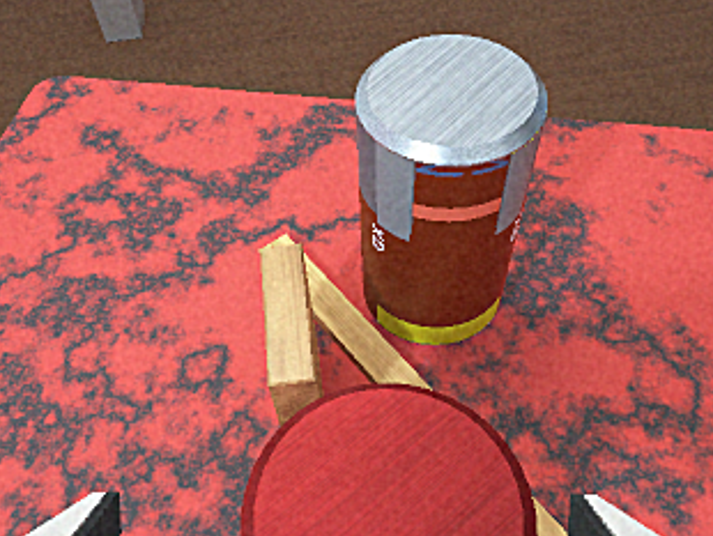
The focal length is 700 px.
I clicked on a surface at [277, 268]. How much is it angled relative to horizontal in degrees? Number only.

0

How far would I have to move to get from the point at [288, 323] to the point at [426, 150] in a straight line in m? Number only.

0.07

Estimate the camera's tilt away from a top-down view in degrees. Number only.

37

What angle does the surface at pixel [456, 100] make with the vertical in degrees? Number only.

90

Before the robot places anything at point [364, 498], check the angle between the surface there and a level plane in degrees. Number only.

0

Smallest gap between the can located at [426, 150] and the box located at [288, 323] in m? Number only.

0.03

